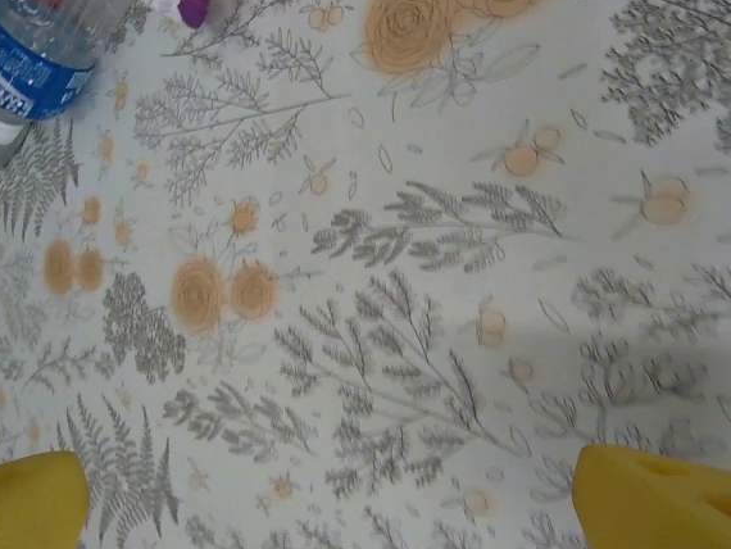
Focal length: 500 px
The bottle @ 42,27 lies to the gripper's left.
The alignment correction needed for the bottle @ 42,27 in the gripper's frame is 6.4 inches left and 3.3 inches up.
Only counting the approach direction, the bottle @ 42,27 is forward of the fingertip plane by 10.1 inches.
